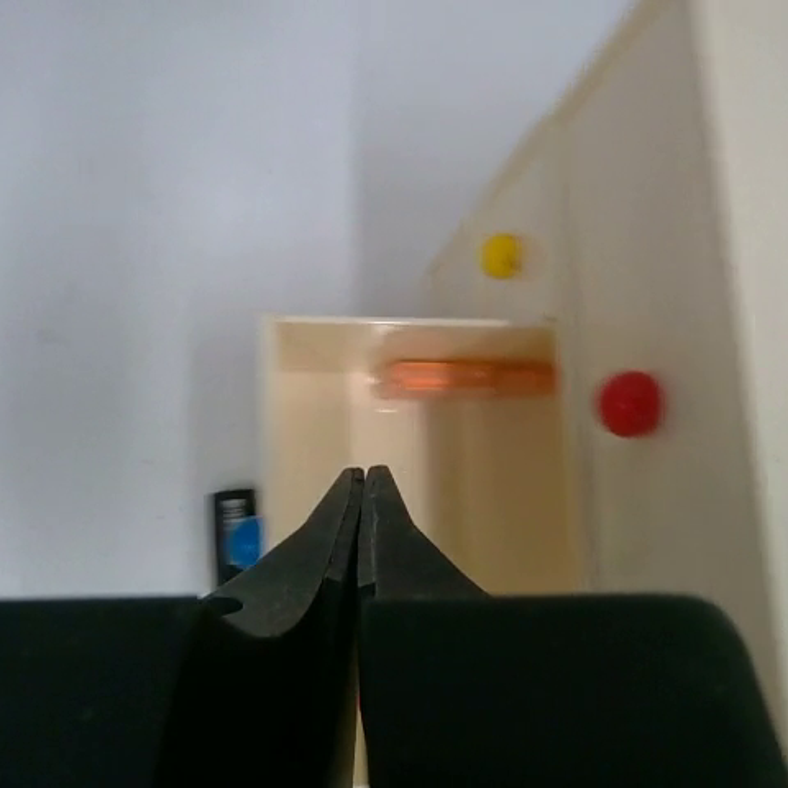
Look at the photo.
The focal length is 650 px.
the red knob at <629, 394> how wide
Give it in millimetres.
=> Looks like 17 millimetres.
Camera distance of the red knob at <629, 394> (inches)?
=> That's 6.9 inches.
